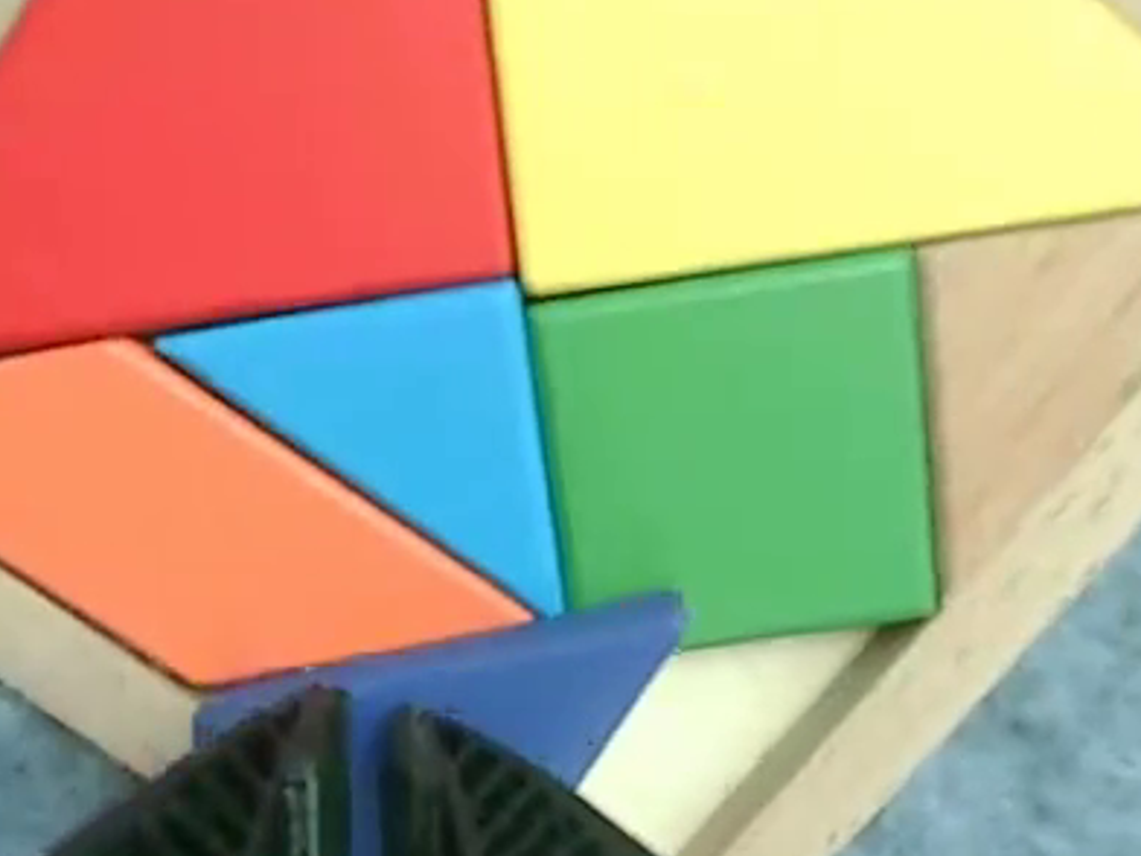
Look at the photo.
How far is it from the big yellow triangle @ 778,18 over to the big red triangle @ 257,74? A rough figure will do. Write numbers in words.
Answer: Two inches
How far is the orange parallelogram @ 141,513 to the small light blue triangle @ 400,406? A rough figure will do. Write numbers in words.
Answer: One inch
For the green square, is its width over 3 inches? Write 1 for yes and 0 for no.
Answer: 0
